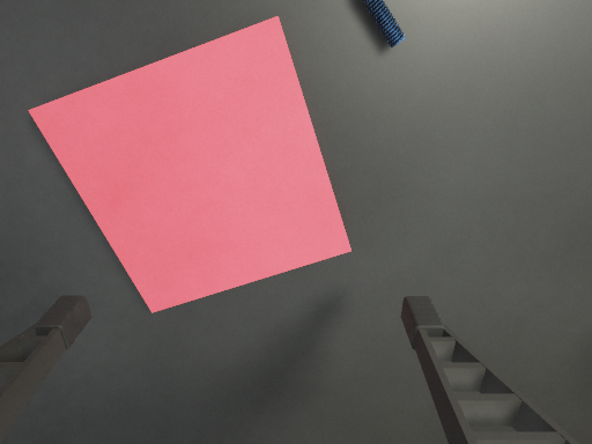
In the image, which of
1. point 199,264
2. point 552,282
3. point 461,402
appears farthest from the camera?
point 552,282

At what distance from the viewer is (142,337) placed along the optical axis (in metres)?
0.183

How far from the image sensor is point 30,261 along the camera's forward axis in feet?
0.539

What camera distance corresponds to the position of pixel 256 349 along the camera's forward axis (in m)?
0.189

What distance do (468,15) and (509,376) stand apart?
0.578 feet

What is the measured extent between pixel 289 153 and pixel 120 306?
0.348 ft

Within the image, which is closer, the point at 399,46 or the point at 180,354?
the point at 399,46

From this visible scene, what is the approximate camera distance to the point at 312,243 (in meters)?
0.157

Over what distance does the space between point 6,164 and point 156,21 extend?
0.080 metres

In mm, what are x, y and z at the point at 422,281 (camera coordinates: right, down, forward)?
(58, 27, 177)

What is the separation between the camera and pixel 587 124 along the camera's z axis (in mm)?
150

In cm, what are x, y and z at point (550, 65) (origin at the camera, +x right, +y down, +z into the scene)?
(9.3, -5.7, 14.0)

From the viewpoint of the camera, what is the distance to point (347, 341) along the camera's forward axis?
0.621 feet

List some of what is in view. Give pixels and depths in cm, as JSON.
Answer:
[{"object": "tile", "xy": [201, 167], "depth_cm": 14.2}]

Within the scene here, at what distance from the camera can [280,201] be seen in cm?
14.9

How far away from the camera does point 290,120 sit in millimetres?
137

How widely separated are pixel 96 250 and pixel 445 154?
0.149m

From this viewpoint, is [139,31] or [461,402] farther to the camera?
[139,31]
